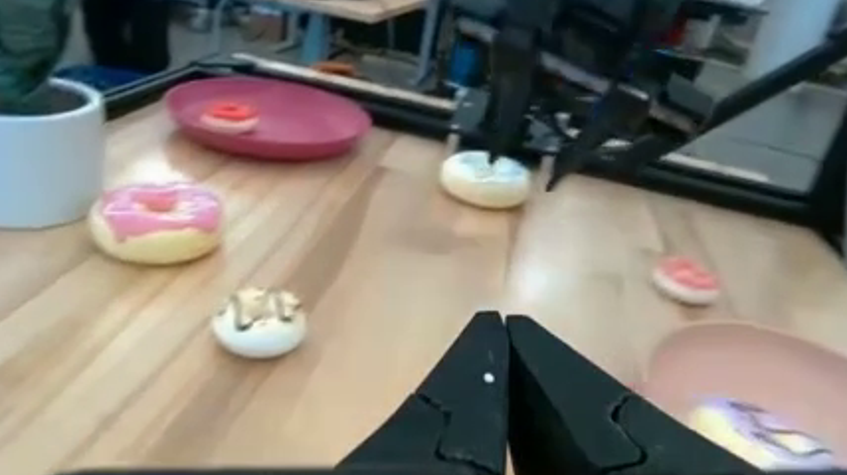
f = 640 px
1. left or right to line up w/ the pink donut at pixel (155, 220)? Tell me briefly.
left
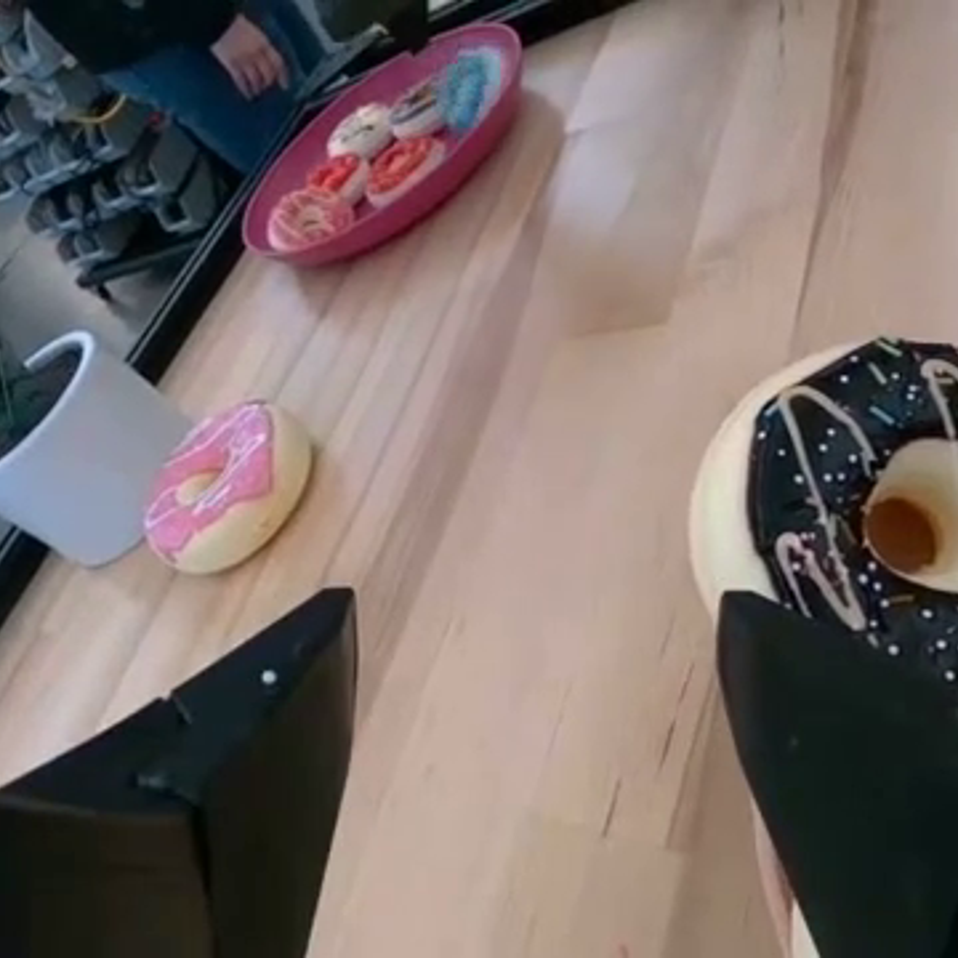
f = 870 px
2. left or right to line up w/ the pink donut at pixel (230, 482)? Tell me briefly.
left
